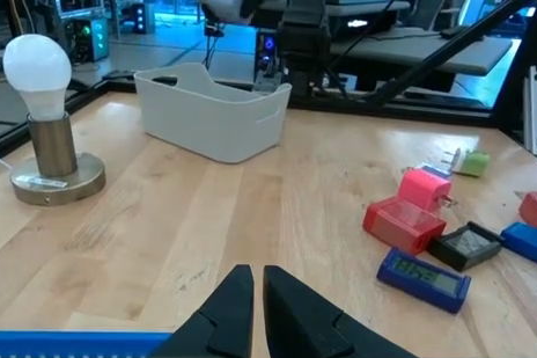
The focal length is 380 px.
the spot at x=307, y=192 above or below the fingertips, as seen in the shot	Above
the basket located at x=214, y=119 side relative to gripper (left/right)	Left
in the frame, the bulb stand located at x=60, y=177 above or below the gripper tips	Above
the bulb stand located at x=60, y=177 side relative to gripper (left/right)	Left
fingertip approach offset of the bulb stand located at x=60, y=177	29.2 cm
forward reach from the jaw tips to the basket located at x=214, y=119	37.9 cm
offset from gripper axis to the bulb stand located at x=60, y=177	Left by 18.4 cm; down by 4.6 cm
